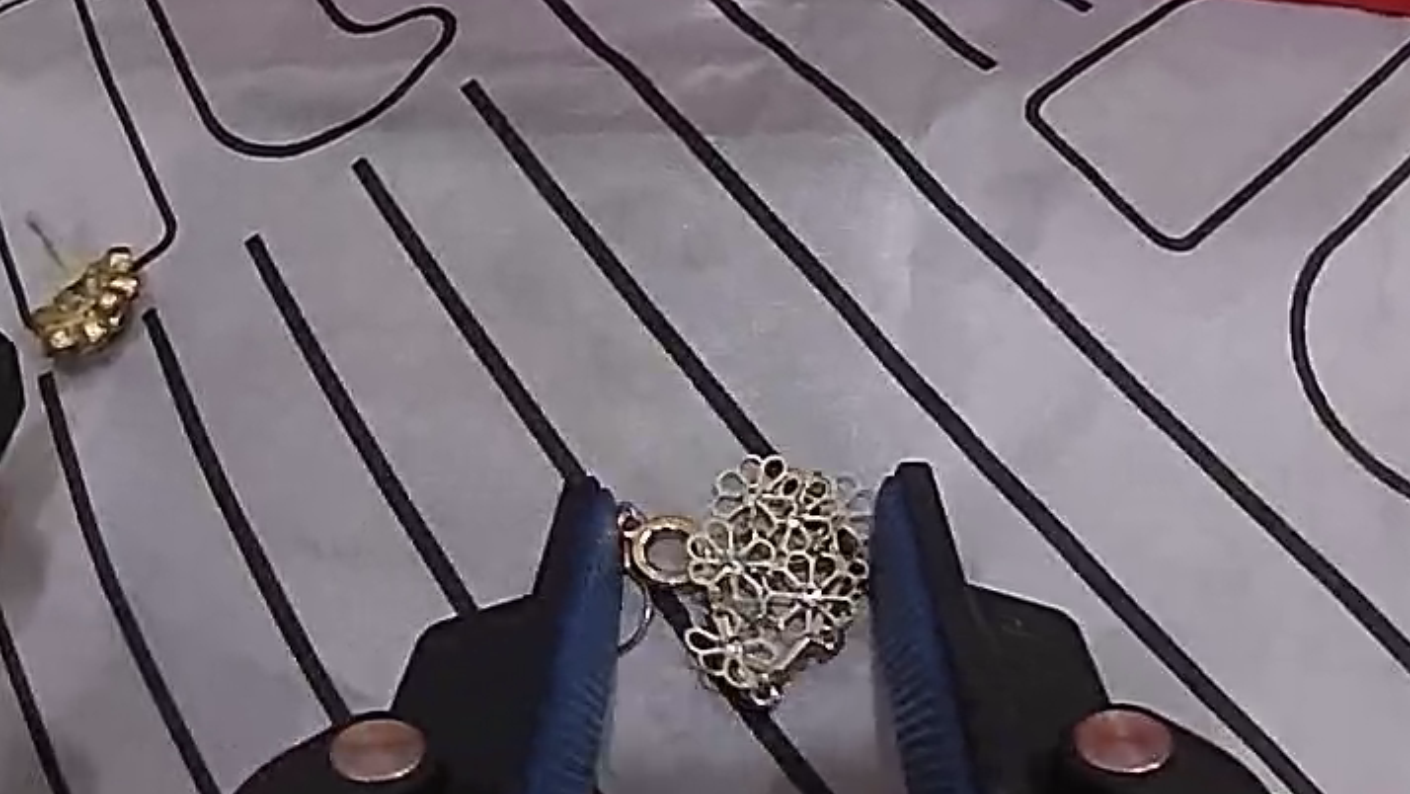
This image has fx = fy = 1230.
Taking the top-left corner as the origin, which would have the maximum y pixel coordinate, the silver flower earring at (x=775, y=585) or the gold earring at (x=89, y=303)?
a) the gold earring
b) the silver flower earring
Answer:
b) the silver flower earring
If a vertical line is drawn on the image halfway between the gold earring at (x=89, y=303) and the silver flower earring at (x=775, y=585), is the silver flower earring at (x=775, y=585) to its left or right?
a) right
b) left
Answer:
a) right
